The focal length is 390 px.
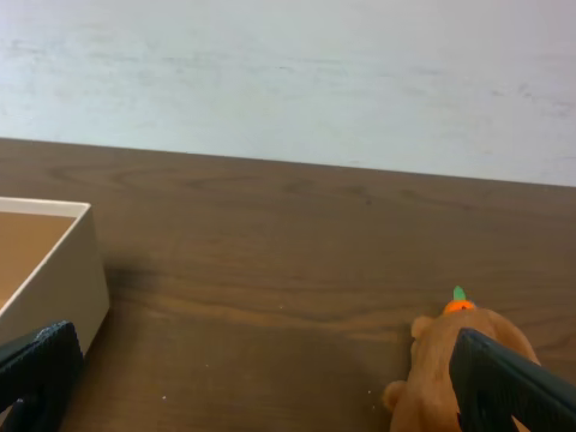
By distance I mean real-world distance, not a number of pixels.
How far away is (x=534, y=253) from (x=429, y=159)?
20.6 centimetres

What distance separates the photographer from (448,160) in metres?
0.61

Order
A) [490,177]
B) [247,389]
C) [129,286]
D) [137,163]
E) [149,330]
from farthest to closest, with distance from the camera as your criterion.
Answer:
1. [490,177]
2. [137,163]
3. [129,286]
4. [149,330]
5. [247,389]

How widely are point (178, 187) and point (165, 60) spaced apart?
184 mm

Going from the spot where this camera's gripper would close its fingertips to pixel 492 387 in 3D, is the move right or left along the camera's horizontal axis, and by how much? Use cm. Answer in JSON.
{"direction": "right", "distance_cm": 4.8}

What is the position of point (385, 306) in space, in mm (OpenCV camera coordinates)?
(88, 82, 360)

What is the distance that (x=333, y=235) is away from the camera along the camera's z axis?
1.477 feet

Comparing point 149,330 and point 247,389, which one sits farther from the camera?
point 149,330

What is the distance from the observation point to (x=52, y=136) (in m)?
0.60

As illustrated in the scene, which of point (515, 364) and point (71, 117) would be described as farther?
point (71, 117)

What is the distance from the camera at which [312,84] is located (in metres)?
0.55

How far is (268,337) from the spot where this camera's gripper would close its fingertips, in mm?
230

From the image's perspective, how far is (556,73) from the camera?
539mm

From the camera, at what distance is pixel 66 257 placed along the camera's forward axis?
9.39 inches

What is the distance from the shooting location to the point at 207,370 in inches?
11.11

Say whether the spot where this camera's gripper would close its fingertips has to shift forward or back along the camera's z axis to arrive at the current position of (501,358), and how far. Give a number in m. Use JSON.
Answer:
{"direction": "back", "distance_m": 0.017}

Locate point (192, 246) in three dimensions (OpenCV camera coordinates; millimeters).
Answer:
(-102, 32, 406)

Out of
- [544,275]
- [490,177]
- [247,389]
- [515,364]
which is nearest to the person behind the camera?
[515,364]

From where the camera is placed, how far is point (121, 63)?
53.5cm

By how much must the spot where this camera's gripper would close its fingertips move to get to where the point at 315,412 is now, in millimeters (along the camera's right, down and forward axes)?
(25, 98, 170)

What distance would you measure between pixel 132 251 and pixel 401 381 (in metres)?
0.28

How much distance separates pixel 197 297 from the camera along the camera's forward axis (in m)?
0.34

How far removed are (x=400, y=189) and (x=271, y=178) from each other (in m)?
0.18

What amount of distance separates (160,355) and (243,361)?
2.48 inches

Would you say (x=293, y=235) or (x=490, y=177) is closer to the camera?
(x=293, y=235)

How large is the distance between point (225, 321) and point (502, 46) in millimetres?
492

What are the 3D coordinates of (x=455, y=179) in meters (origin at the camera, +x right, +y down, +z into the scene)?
(0.255, -0.056, 0.617)
